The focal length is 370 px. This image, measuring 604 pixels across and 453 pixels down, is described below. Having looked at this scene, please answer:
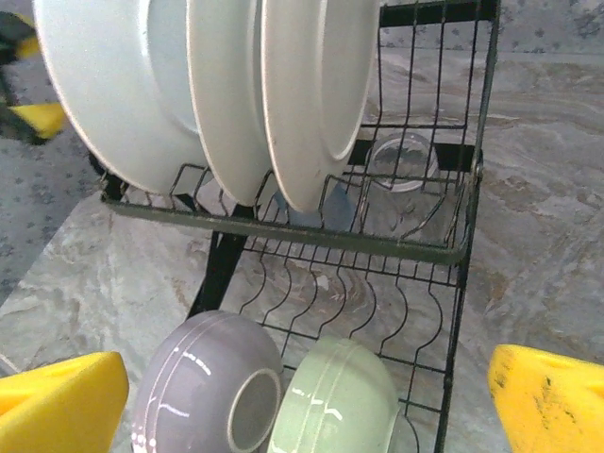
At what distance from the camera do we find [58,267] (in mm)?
632

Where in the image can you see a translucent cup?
(401, 161)

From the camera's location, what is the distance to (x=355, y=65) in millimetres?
230

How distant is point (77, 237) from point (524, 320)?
2.274 feet

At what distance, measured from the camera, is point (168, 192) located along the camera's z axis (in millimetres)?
265

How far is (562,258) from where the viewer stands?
0.393 meters

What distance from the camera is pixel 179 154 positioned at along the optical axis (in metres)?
0.254

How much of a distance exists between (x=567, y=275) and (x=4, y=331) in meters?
0.811

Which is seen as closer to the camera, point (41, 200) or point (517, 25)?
point (517, 25)

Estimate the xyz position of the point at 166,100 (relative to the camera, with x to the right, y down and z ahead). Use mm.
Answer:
(-85, -78, 227)

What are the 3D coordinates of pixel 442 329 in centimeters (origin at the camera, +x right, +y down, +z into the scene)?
(15.0, 11.1, 39.8)

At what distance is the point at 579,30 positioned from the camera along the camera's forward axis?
1.641 feet

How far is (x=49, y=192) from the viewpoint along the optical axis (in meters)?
0.708

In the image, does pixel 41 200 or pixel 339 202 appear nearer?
pixel 339 202

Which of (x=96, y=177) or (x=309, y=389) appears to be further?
(x=96, y=177)

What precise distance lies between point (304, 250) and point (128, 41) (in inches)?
13.32

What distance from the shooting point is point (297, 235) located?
8.70 inches

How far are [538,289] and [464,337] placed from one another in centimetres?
9.3
